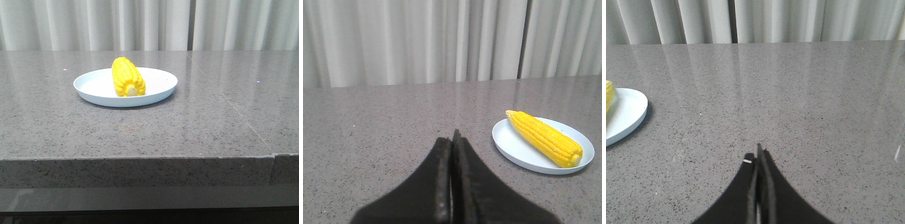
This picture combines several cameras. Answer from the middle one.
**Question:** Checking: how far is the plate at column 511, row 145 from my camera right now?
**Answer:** 0.450 m

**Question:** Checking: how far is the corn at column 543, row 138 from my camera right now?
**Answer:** 0.414 m

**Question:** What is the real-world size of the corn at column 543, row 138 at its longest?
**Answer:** 0.178 m

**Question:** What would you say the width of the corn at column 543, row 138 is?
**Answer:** 0.050 m

